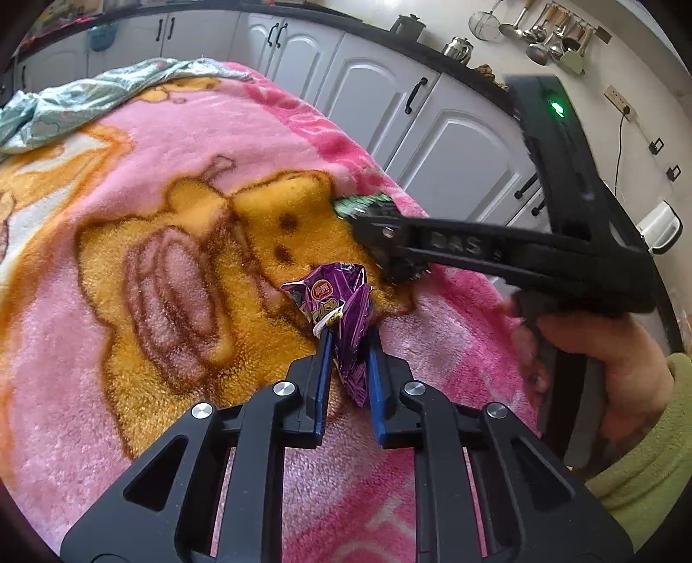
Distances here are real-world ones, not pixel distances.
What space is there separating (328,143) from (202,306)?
0.708ft

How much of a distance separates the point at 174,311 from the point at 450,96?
768 mm

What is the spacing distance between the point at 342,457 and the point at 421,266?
133 millimetres

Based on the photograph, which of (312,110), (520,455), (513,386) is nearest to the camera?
(520,455)

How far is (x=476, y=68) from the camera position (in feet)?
2.384

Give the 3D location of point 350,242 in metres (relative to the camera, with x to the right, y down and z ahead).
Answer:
(0.003, -0.024, 0.189)

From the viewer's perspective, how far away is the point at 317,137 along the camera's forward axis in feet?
0.860

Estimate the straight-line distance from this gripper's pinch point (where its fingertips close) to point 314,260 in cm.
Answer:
6.2

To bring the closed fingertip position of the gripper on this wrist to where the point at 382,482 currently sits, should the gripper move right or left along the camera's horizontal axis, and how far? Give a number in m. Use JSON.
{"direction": "right", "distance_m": 0.018}

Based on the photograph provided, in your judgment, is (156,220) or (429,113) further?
(429,113)

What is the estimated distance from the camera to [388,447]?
0.067 meters

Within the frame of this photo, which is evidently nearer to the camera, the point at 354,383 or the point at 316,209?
the point at 354,383

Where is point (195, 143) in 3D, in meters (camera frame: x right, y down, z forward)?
(-0.136, -0.120, 0.193)

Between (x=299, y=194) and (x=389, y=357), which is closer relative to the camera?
(x=389, y=357)

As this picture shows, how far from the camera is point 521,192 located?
1.808 feet

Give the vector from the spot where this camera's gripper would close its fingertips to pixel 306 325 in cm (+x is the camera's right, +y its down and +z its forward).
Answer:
(-2.1, -0.8, 1.1)

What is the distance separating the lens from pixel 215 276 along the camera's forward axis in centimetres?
13.5

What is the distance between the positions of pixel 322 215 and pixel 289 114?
0.193 metres

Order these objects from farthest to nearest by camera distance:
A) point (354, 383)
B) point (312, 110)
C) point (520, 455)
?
1. point (312, 110)
2. point (354, 383)
3. point (520, 455)

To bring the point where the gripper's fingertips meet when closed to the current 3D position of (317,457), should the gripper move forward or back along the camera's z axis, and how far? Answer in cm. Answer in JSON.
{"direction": "back", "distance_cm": 2.9}

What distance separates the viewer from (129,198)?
13.5 cm

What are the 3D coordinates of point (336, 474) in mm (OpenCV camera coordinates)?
(-4, 93, 99)

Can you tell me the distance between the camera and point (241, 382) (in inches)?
4.34

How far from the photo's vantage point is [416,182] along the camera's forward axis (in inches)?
30.12

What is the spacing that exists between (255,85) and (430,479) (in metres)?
0.434

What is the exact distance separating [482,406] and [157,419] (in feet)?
0.622

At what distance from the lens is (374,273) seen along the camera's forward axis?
182 mm
